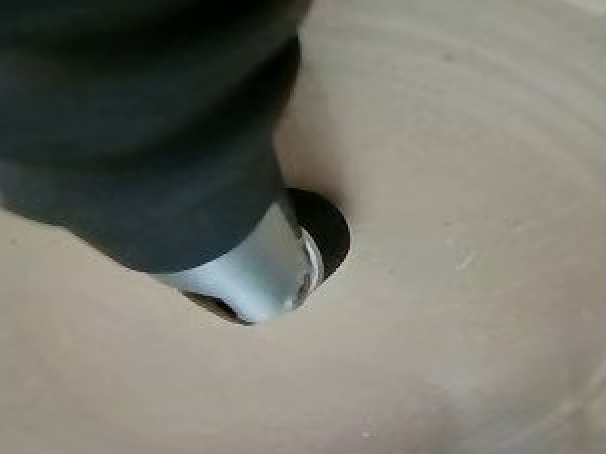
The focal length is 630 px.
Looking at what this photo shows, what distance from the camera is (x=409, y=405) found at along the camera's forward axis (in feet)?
0.556

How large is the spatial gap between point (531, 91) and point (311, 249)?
1.71 inches

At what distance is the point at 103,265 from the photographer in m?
0.136

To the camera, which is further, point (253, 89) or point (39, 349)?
point (39, 349)

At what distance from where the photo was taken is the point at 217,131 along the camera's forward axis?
0.223ft

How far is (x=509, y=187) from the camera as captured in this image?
0.113 metres

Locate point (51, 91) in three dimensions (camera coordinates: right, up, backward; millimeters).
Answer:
(-21, 12, -58)

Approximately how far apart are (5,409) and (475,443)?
0.414 feet

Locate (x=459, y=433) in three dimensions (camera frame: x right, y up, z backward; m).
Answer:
(0.045, -0.060, -0.175)

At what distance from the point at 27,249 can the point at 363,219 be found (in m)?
0.066

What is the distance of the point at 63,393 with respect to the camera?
0.164 m

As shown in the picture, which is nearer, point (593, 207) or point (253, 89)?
point (253, 89)

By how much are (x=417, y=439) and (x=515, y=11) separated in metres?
0.134

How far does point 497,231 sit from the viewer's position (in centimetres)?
12.3

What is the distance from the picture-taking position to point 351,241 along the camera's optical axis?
12.6cm

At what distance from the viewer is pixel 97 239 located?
0.073 m

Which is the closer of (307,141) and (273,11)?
(273,11)

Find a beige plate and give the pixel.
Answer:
(553,349)
